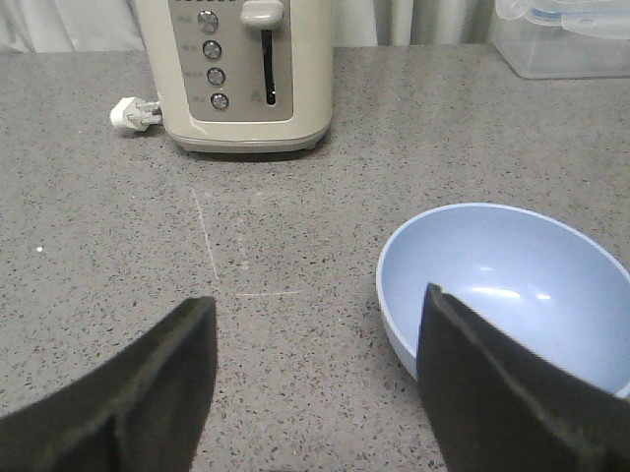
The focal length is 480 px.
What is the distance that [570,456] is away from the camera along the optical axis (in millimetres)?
62

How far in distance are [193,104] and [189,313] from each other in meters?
0.311

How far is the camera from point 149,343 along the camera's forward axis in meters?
0.087

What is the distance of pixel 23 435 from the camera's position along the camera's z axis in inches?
2.45

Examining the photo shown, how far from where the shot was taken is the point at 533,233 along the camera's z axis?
29.1cm

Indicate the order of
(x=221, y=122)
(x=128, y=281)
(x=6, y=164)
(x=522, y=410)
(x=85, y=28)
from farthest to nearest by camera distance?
(x=85, y=28), (x=6, y=164), (x=221, y=122), (x=128, y=281), (x=522, y=410)

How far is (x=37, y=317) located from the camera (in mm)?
303

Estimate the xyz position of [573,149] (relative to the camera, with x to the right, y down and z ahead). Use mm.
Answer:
(232, -58, 438)

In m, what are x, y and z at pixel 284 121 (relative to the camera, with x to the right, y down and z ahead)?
(-0.025, -0.076, 0.394)

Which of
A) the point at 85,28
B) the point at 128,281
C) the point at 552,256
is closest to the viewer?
the point at 552,256

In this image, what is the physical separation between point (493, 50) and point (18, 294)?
0.562m

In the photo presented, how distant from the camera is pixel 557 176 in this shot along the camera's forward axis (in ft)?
1.338

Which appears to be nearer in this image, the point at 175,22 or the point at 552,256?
the point at 552,256

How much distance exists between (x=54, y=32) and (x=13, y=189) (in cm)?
28.5

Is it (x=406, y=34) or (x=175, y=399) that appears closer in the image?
(x=175, y=399)

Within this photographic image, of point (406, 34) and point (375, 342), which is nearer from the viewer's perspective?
point (375, 342)

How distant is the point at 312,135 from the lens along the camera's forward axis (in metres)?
0.413

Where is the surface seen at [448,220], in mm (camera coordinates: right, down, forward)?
(81, 4, 295)

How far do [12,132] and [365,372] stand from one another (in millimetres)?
407

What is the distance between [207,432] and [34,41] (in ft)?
1.827

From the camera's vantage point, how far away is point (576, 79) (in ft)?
1.769

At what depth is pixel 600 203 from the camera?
15.03 inches

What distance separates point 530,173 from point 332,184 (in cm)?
16.9
